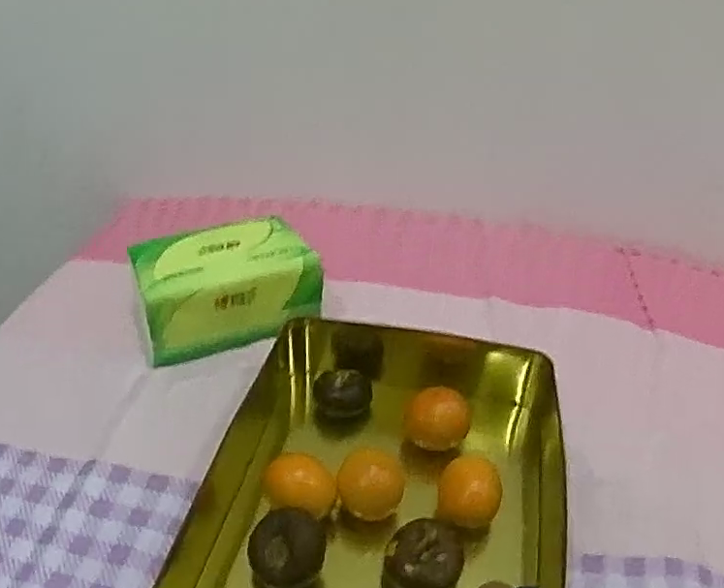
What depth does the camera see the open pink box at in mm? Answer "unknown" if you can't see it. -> unknown
Do you see a plain pale wall anywhere? True or false? -> true
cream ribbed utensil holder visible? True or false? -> false
Do you have the green tissue box in sight? True or false? -> true
